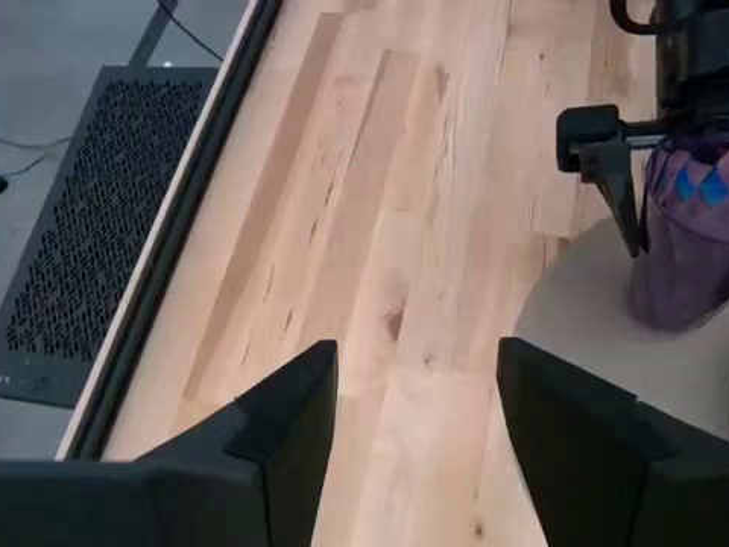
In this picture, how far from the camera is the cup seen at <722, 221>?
Roughly 298 mm.

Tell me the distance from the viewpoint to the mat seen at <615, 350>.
Roughly 400 mm.

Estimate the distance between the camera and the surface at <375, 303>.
Roughly 446 mm.

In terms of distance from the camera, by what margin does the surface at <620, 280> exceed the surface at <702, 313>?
Roughly 65 mm.

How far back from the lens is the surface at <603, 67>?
Roughly 507 mm.

